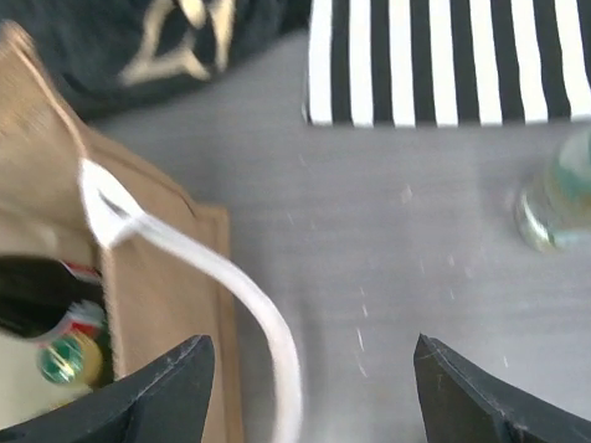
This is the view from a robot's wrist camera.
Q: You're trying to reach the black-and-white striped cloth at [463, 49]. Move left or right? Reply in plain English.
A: Pretty sure it's right.
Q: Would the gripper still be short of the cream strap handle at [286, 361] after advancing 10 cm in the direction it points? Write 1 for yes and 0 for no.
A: 0
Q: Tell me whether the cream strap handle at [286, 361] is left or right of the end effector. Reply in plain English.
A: Should be left.
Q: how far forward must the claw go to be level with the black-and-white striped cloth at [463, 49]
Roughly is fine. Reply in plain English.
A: It's 38 cm.
